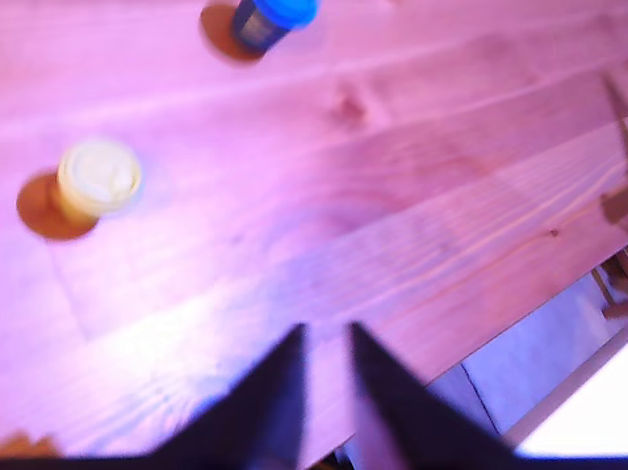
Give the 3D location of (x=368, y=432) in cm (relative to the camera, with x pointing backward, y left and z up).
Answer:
(-10.2, -0.9, -3.3)

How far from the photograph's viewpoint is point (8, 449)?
0.202 metres

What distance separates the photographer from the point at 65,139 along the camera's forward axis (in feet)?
0.756

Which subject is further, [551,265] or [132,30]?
[551,265]

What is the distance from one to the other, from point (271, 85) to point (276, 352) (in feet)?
0.657

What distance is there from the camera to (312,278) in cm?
27.8

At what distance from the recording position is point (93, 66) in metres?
0.241

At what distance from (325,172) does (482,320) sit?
12.3 cm

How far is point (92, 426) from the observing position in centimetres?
21.7

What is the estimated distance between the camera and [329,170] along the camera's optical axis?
0.969ft

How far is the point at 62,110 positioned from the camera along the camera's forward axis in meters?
0.231

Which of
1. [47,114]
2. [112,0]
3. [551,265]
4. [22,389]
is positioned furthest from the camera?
[551,265]

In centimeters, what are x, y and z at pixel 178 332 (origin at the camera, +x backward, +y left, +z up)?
(-24.0, 5.5, -3.9)

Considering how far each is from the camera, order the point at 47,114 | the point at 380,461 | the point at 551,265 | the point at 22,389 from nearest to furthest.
the point at 380,461, the point at 22,389, the point at 47,114, the point at 551,265

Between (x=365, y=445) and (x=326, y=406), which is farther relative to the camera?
(x=326, y=406)

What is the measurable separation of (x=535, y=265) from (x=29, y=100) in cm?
28.9

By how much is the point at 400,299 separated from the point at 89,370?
0.499 ft

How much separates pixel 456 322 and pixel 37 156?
0.219 metres

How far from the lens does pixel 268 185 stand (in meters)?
0.275

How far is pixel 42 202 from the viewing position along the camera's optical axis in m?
0.222

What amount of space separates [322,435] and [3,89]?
0.631ft

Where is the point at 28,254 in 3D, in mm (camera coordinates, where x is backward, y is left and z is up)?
(-216, 104, -7)
